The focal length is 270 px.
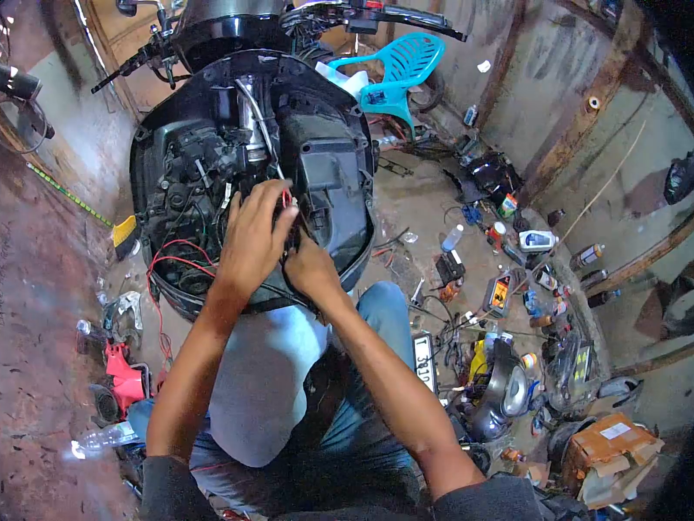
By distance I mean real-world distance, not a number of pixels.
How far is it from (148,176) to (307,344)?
40.2 centimetres

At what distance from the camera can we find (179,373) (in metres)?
0.255

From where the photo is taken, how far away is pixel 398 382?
1.003 feet

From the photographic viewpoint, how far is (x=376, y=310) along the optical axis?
518 millimetres

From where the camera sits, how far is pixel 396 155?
1544 mm

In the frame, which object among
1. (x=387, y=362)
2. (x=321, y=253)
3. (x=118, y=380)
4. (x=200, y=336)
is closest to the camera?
(x=200, y=336)

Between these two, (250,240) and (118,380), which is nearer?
(250,240)

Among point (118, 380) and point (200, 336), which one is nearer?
point (200, 336)

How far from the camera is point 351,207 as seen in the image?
1.448 ft

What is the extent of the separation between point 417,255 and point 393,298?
2.295 ft

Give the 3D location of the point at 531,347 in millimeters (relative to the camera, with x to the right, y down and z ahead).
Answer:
(902, 408, 1006)

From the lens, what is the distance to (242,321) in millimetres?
426

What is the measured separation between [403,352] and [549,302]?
1.003 metres

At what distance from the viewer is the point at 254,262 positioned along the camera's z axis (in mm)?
315

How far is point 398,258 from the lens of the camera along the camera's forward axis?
119.1 cm

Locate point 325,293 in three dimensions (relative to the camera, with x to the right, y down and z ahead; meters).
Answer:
(-0.028, 0.043, 0.341)

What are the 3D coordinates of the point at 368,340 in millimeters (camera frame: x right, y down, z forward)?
(29, 102, 329)

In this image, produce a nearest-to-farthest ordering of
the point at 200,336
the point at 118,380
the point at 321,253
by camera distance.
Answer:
the point at 200,336 → the point at 321,253 → the point at 118,380

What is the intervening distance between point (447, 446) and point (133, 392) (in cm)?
108.1

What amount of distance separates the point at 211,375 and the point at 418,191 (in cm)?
134.6

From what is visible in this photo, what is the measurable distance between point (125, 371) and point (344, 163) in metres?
1.113

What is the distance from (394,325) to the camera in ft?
1.664

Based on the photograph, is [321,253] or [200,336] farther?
[321,253]
